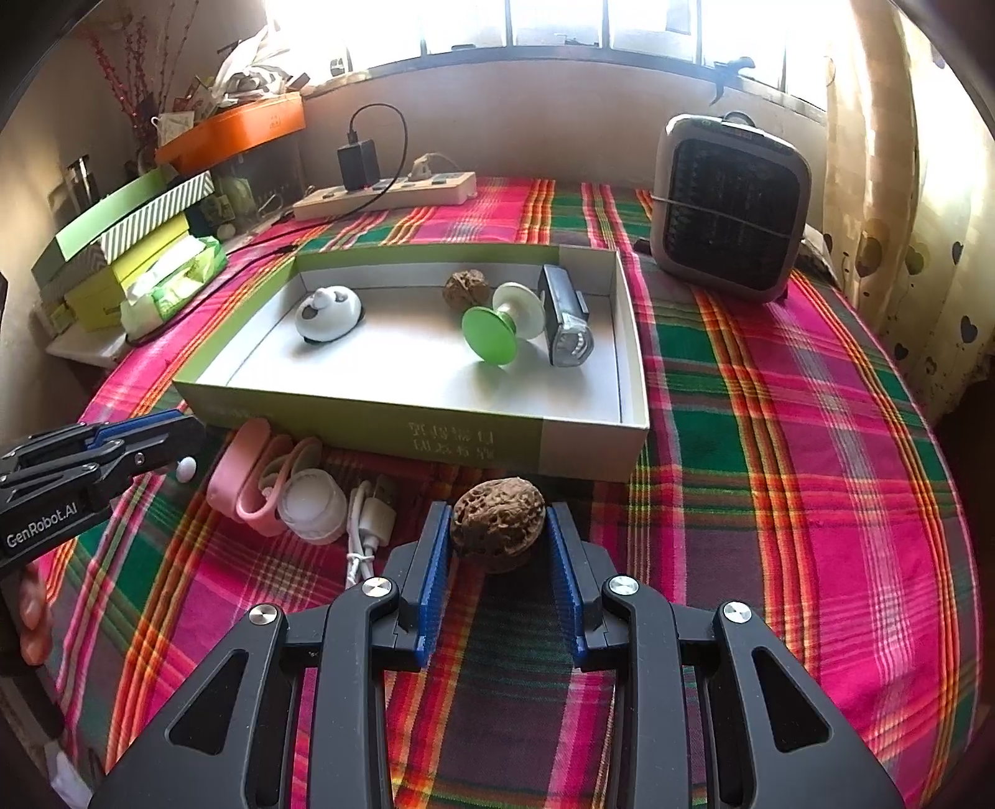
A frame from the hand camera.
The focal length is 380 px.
The answer for where the small grey lamp is vertically in the image relative to the power strip is down.
Carrying the small grey lamp to the power strip means a horizontal move to the left in the frame.
The small heater, when compared with the brown walnut in the photo, sits on the right.
Sliding the white round cap at pixel (311, 504) over to the small heater would move it in the image in this vertical direction: up.
To place the brown walnut at the white round cap at pixel (311, 504), the robot would have to move it horizontally to the left in the image.
For the brown walnut versus the power strip in the camera frame, the vertical direction is down.
the depth move for the small grey lamp to reach the brown walnut, relative to the camera, is closer
the depth move for the power strip to reach the small grey lamp, relative to the camera, is closer
